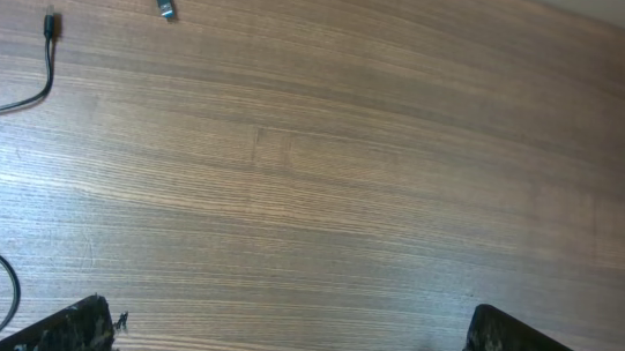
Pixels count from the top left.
Prompt: What depth would a depth sensor at the camera report for the silvery plug near (165, 1)?
A) 40 centimetres
B) 85 centimetres
Response: A)

Prompt: is pixel (623, 254) closer than 99 centimetres to the camera
A) Yes
B) No
Response: A)

Prompt: what is distance of pixel (46, 116) to the camera
A) 60 centimetres
B) 35 centimetres
C) 20 centimetres
Response: B)

Prompt: Which of pixel (242, 307) and pixel (74, 335) is at the front, depth-wise?
A) pixel (74, 335)
B) pixel (242, 307)
Response: A)

Prompt: quick q: pixel (239, 237) under 90 centimetres from the cam?
A) Yes
B) No
Response: A)

